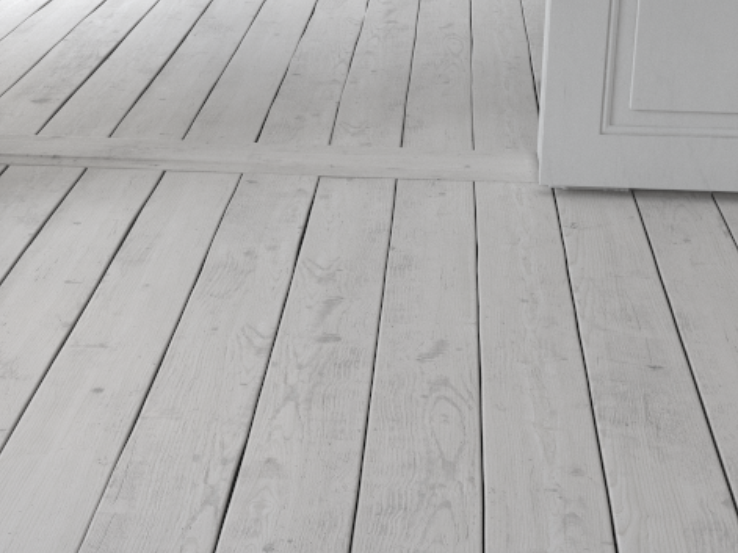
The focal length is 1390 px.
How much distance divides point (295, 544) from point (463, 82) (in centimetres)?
217

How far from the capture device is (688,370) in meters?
2.28

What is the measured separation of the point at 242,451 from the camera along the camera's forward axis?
204 centimetres

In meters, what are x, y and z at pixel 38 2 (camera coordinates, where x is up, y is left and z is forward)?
(0.90, 1.08, 4.55)

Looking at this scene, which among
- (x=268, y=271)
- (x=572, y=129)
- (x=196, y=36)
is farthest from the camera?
(x=196, y=36)

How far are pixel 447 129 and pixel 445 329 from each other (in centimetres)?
110

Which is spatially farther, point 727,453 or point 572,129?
point 572,129

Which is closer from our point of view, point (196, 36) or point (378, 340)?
point (378, 340)

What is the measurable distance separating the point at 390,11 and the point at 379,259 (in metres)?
2.03

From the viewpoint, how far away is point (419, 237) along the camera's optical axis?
2778mm

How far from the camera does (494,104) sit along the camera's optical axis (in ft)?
11.8

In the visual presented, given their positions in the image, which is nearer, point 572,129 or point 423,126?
point 572,129

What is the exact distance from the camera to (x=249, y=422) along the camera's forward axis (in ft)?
6.94

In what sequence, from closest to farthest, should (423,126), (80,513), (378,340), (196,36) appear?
1. (80,513)
2. (378,340)
3. (423,126)
4. (196,36)

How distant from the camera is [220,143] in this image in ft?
10.8

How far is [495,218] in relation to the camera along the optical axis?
9.43 feet

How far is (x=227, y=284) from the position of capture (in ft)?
8.41

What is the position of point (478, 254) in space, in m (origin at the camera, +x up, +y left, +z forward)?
(0.04, -0.21, 2.70)

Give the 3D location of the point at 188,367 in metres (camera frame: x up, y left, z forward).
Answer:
(-0.15, 0.29, 2.27)

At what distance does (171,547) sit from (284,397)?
41cm

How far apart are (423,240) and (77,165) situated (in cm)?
86

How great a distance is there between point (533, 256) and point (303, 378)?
66cm

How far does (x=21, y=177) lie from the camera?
10.0 ft
